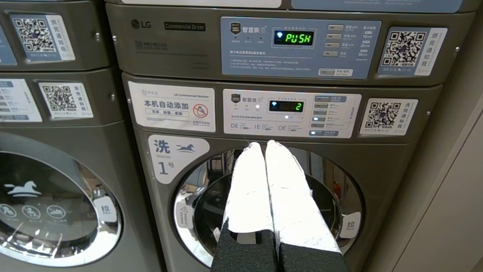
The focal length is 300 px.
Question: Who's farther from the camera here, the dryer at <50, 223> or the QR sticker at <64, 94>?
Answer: dryer

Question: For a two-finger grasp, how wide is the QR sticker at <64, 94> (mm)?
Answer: 96

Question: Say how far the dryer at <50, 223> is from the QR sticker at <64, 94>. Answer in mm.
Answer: 483

